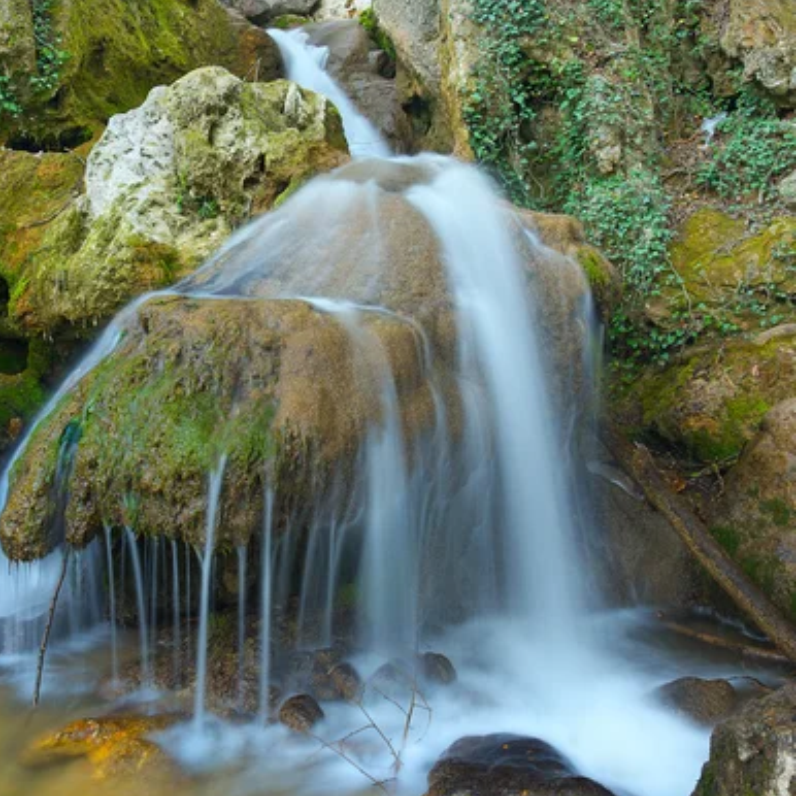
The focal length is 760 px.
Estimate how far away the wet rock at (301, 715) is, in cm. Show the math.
Opposite edges: (277, 712), (323, 712)
Actual size ≈ 23.5 cm
Apparent size = 323 − 277 = 46 px
Depth = focal length × actual size / apparent size = 760 × 23.5 / 46 = 388.3 cm
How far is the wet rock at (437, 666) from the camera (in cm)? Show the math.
Opposite edges: (419, 668), (455, 668)
Actual size ≈ 19.7 cm
Apparent size = 455 − 419 = 36 px
Depth = focal length × actual size / apparent size = 760 × 19.7 / 36 = 415.9 cm
